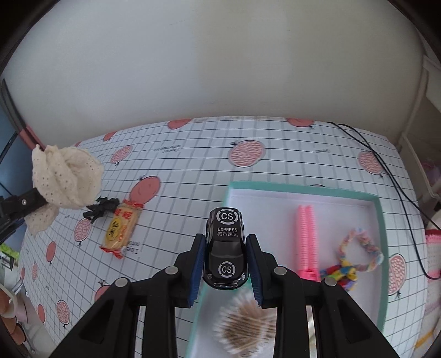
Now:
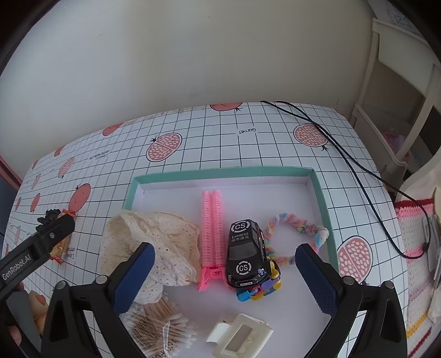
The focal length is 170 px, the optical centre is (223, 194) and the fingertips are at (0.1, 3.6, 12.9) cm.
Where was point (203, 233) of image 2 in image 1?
[300, 242]
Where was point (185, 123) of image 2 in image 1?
[265, 132]
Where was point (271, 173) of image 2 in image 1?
[346, 196]
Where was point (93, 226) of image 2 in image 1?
[168, 222]
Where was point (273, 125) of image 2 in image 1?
[342, 149]
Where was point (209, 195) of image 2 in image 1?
[305, 209]
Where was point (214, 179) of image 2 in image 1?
[304, 195]
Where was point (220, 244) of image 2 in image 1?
[314, 252]
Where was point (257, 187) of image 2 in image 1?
[335, 205]
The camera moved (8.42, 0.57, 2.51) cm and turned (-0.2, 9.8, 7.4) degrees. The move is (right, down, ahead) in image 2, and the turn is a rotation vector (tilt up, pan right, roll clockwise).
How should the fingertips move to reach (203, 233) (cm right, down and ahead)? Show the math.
In image 1: (300, 242)
Lens distortion: too large to triangulate
Estimated depth: about 16.0 cm
Right of the camera = (x - centre x) * depth / focal length = (203 - 223) * 16.0 / 170 = -1.9 cm
Down from the camera = (y - centre y) * depth / focal length = (233 - 194) * 16.0 / 170 = 3.7 cm
Offset = (right, down, depth) - fingertips = (-1.9, 3.7, 16.0) - (0.1, 3.6, 12.9) = (-2.0, 0.1, 3.1) cm
If I closed now, would that point be between the fingertips? no
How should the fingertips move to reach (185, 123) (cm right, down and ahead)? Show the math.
In image 1: (265, 132)
Lens distortion: too large to triangulate
Estimated depth: about 30.4 cm
Right of the camera: about -7.3 cm
Down from the camera: about -13.7 cm
Offset = (right, down, depth) - fingertips = (-7.3, -13.7, 30.4) - (0.1, 3.6, 12.9) = (-7.4, -17.3, 17.5) cm
If I closed now, would that point be between the fingertips? no
